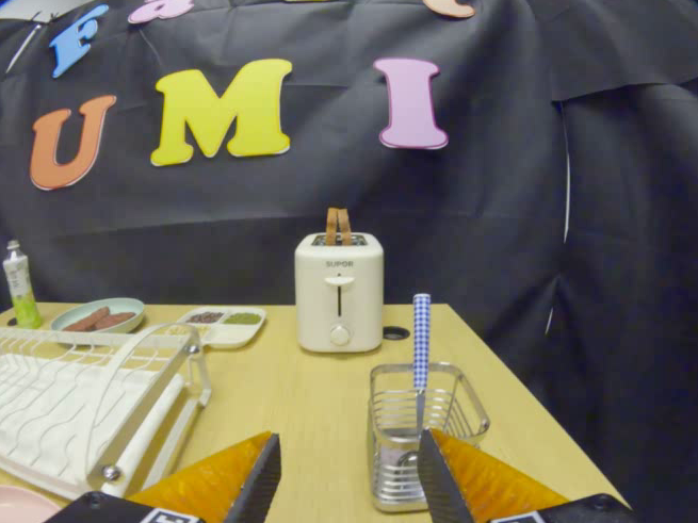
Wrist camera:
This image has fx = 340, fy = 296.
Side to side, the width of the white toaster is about 11.6 cm.
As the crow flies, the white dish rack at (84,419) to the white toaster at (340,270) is 37.7 cm.
